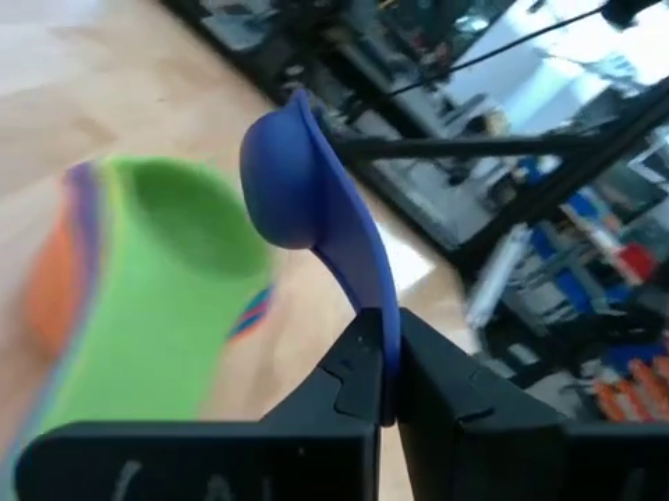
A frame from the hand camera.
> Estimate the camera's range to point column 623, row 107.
0.517 meters
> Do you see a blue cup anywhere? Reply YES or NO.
YES
